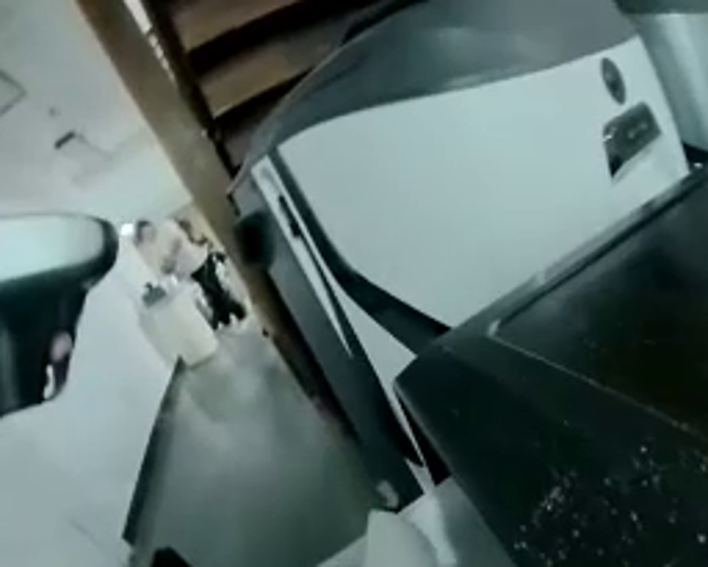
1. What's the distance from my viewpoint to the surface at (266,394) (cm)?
261.4 cm
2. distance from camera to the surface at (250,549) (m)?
1.393 m
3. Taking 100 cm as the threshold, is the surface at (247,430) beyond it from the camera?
yes
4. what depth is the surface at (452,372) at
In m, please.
0.183 m
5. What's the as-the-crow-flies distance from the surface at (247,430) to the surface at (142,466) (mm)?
912 mm
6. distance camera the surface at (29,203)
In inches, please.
114.1 in
